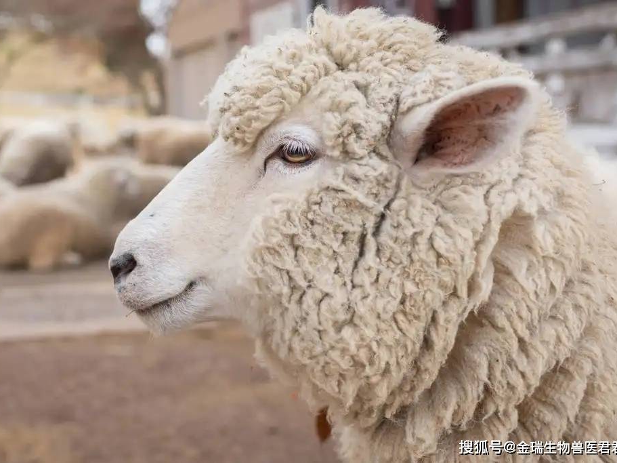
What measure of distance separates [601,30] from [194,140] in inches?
191

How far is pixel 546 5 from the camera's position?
8235 millimetres

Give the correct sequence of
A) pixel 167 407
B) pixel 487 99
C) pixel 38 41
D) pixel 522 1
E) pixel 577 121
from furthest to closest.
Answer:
1. pixel 38 41
2. pixel 522 1
3. pixel 577 121
4. pixel 167 407
5. pixel 487 99

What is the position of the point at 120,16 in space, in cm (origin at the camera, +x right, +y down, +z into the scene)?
(-360, -410, 1206)

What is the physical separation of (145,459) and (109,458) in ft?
0.50

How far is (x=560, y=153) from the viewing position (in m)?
1.23

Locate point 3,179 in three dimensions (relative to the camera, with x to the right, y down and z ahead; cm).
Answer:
(-401, -68, 825)

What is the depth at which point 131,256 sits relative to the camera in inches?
47.9

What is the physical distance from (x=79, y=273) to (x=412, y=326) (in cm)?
521

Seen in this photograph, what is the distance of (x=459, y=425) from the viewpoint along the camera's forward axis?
3.90ft

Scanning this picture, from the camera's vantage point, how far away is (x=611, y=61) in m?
4.06

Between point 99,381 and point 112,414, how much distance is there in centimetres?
43

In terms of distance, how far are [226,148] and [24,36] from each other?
12852 mm

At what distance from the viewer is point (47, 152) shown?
338 inches

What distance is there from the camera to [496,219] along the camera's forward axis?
1134 millimetres

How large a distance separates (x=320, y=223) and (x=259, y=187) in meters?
0.15

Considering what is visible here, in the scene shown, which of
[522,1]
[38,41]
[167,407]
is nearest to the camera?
[167,407]

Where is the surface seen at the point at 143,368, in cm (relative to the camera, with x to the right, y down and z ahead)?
(-94, 78, 361)

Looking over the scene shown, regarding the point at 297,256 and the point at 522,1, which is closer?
the point at 297,256

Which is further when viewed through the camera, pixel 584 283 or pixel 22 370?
pixel 22 370

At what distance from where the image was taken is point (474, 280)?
1.15 meters

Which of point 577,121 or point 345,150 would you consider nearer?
point 345,150

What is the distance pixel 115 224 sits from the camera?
22.4ft
